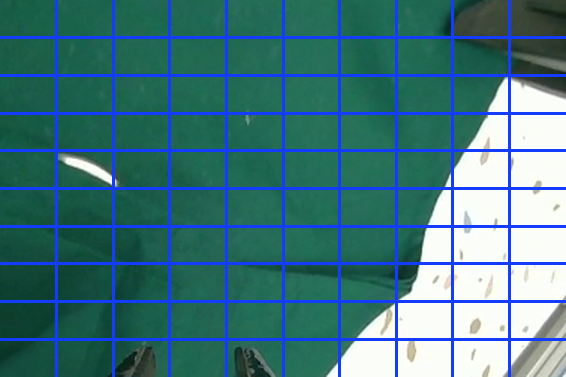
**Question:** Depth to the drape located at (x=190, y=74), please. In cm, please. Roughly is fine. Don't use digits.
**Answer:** Twenty-three centimetres

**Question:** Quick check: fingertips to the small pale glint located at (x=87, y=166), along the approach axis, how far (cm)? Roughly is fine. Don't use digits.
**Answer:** Eight centimetres

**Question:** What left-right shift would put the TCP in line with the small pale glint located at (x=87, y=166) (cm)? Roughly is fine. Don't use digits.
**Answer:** Left by four centimetres

